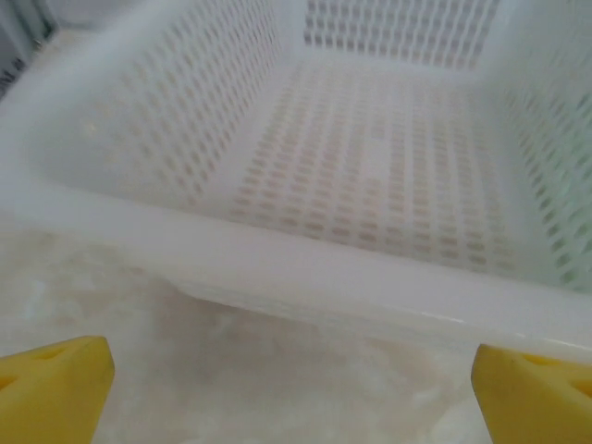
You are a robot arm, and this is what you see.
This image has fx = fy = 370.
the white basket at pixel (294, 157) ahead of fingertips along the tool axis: 205 mm.
